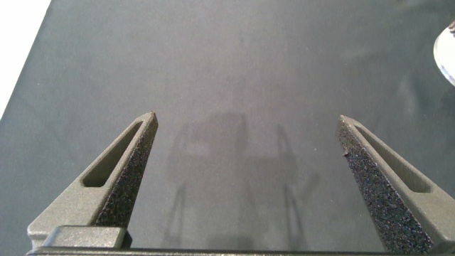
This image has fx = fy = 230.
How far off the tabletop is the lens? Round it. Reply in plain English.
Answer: The camera is at 0.24 m.
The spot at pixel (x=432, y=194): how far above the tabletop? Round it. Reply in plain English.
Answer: It's 0.16 m up.
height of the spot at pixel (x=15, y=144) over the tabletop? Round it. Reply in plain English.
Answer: Its height is 0.00 m.
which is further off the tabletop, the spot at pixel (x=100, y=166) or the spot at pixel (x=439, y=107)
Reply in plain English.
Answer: The spot at pixel (x=100, y=166) is higher.
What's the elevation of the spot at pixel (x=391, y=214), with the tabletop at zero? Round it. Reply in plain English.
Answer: It's 0.15 m up.
